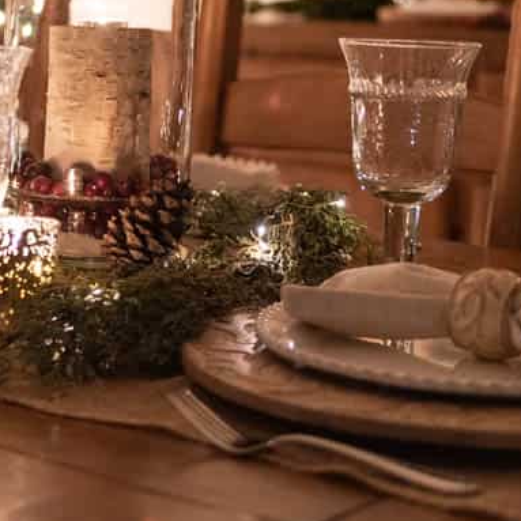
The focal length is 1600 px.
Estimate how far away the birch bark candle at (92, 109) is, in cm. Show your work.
Opposite edges: (99, 25), (99, 171)
Real span ≈ 10.9 cm
Apparent span = 171 - 25 = 146 px
Distance = focal length × real span / apparent span = 1600 × 10.9 / 146 = 119.5 cm
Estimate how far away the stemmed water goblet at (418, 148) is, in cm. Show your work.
Opposite edges: (410, 40), (401, 260)
Real span ≈ 14.8 cm
Apparent span = √((410 - 401)² + (260 - 40)²) = 220 px
Distance = focal length × real span / apparent span = 1600 × 14.8 / 220 = 107.6 cm
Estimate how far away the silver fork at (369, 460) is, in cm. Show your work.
Opposite edges: (168, 395), (469, 496)
Real span ≈ 15.8 cm
Apparent span = √((469 - 168)² + (496 - 395)²) = 317 px
Distance = focal length × real span / apparent span = 1600 × 15.8 / 317 = 79.7 cm
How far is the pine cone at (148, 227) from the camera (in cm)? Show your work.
Opposite edges: (187, 182), (115, 262)
Real span ≈ 7.6 cm
Apparent span = √((187 - 115)² + (262 - 182)²) = 108 px
Distance = focal length × real span / apparent span = 1600 × 7.6 / 108 = 112.6 cm
